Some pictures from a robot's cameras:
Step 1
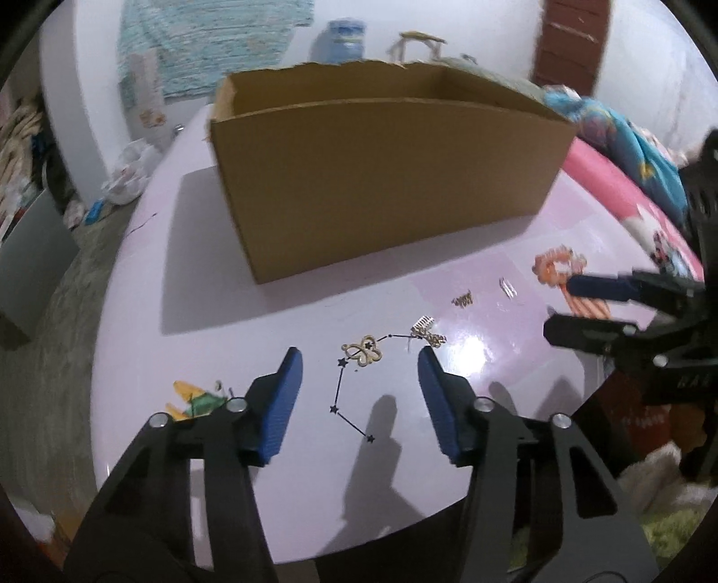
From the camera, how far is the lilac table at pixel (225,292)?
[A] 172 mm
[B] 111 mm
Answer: [A]
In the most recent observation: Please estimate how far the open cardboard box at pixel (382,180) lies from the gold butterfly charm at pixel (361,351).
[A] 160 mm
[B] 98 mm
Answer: [B]
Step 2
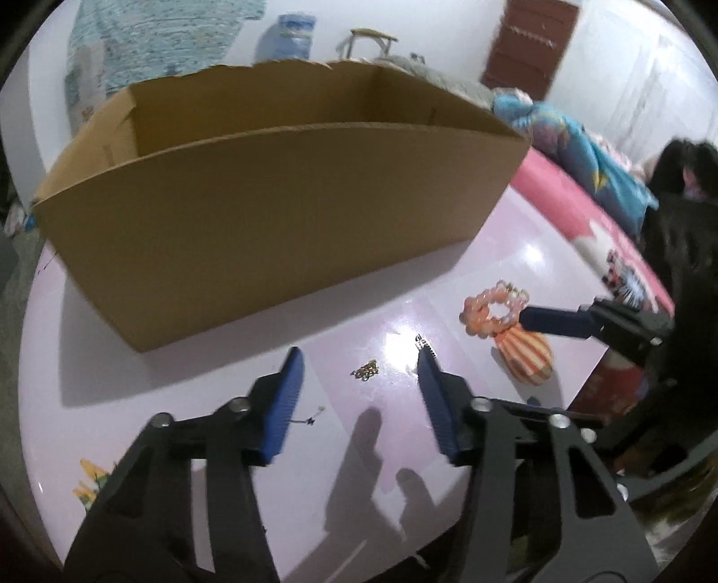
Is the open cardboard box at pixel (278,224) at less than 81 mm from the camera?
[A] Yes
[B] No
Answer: [B]
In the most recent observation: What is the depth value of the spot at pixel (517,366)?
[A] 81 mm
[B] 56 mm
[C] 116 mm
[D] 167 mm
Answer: [D]
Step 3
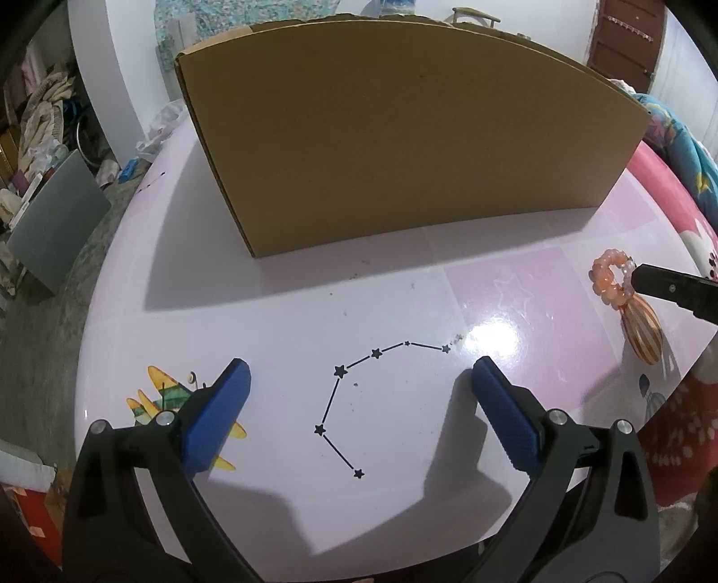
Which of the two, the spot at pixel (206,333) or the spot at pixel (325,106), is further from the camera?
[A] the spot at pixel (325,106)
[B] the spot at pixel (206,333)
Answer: [B]
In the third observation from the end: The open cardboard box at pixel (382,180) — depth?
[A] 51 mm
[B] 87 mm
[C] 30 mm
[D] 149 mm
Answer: [D]
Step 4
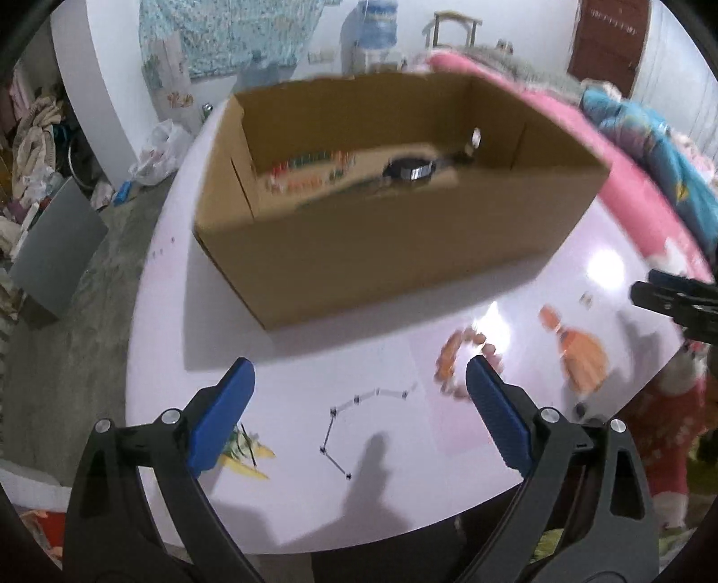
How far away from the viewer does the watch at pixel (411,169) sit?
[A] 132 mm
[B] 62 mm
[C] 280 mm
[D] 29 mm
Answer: [C]
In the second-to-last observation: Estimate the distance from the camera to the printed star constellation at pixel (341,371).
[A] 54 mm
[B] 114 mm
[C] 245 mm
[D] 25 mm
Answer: [B]
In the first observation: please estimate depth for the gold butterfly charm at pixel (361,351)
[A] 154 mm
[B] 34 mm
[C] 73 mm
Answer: [A]
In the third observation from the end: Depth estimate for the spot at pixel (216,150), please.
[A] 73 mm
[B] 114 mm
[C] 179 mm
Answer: [A]
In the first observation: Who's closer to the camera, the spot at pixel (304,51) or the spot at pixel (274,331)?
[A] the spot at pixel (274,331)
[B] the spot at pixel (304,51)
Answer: [A]
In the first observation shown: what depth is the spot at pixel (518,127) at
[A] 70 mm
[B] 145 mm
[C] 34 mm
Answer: [B]
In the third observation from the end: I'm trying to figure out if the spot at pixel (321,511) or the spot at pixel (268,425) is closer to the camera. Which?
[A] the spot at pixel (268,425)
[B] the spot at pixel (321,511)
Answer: [A]
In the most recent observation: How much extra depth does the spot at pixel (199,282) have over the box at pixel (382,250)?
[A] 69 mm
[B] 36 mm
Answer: [A]
